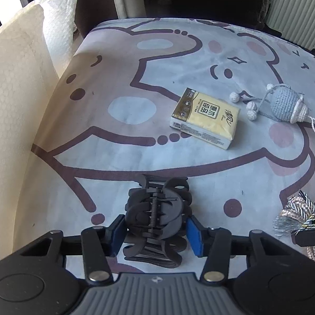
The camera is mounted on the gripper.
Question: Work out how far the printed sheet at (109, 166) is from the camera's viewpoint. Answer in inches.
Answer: 8.5 in

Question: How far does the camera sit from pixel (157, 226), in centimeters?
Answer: 14.1 cm

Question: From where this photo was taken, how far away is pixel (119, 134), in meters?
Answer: 0.233 m

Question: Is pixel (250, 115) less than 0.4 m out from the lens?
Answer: yes

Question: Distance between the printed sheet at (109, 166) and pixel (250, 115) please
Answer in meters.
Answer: 0.191 m

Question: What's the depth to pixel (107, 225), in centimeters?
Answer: 18.7 cm

